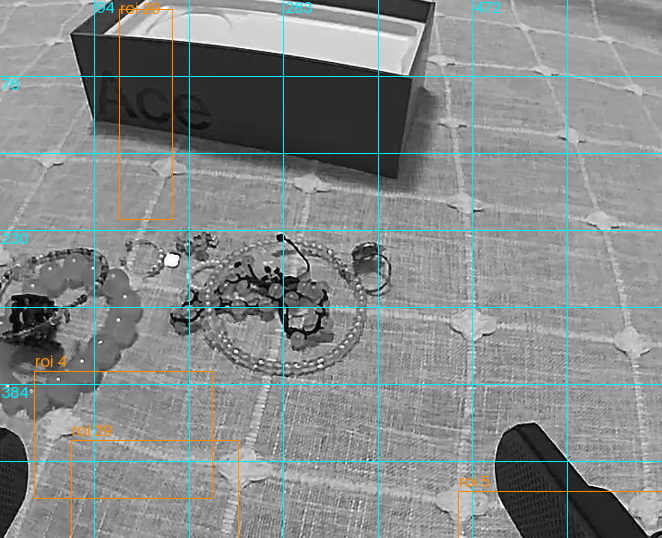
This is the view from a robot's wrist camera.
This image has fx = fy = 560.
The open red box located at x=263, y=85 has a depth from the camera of 24.9cm.
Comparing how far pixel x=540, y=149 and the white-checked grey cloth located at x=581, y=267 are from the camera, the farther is pixel x=540, y=149.
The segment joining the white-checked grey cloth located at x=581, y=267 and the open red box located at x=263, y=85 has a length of 16.7cm.
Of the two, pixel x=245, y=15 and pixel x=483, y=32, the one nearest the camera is pixel x=245, y=15.
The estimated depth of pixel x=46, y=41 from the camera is 36.7cm.
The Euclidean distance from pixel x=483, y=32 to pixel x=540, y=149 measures 13.7cm.
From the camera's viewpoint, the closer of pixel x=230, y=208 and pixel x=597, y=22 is pixel x=230, y=208.
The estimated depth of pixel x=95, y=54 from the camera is 26.0cm.
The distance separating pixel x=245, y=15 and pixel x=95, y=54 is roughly 9.0cm.
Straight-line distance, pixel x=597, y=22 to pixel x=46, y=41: 44.3cm.
